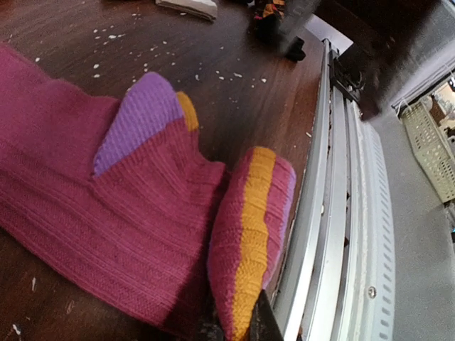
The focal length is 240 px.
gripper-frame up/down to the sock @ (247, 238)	3 centimeters up
